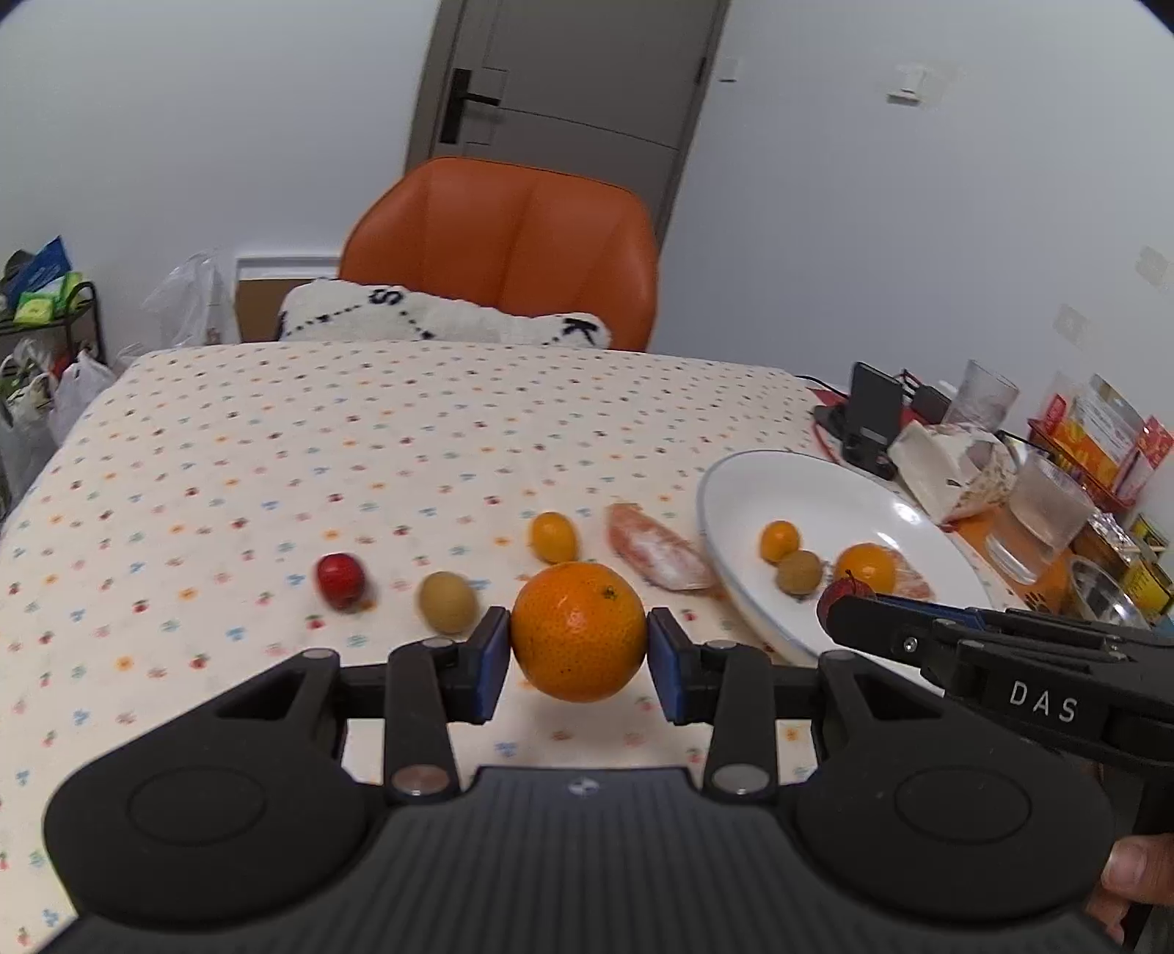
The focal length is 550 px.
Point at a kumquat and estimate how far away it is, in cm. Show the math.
Location: (552, 535)
Opposite edges: (528, 542), (577, 533)
Size in pixels = sqrt((577 - 528)^2 + (542 - 533)^2) = 50 px
True size: about 2.5 cm
Depth = focal length * true size / size in pixels = 550 * 2.5 / 50 = 27.5 cm
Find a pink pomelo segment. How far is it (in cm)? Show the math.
Location: (657, 547)
Opposite edges: (605, 517), (708, 590)
Size in pixels = sqrt((708 - 605)^2 + (590 - 517)^2) = 126 px
True size: about 6.9 cm
Depth = focal length * true size / size in pixels = 550 * 6.9 / 126 = 30.1 cm
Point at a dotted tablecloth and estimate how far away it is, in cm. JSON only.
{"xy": [294, 441], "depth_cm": 31.1}
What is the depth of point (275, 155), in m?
1.156
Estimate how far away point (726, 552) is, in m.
0.284
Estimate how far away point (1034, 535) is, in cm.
36.4
